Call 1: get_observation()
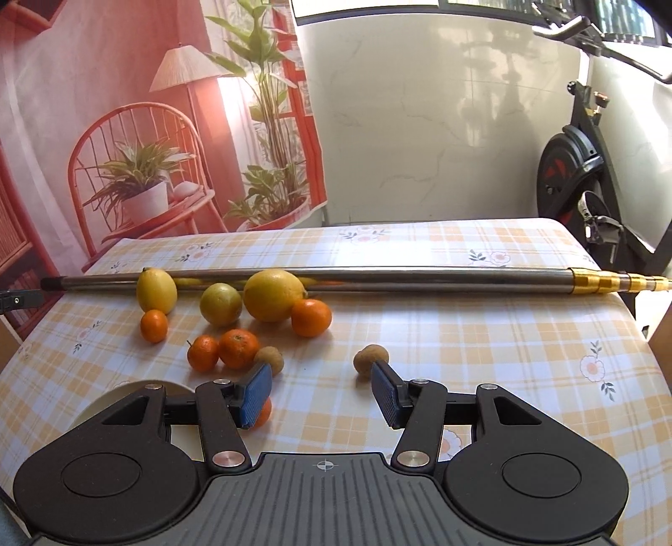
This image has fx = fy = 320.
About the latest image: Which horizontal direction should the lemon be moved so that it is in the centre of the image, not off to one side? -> Right.
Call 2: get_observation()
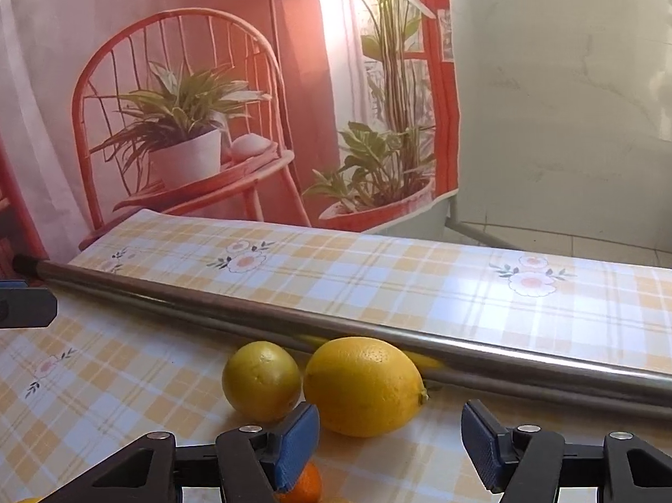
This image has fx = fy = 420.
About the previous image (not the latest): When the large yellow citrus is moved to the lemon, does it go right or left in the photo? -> Left.
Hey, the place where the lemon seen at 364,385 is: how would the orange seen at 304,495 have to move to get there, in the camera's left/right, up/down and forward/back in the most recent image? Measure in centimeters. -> 3 cm right / 5 cm up / 2 cm forward.
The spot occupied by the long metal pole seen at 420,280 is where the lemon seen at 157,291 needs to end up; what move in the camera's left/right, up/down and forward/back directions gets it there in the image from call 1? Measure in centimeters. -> 30 cm right / 1 cm up / 3 cm back.
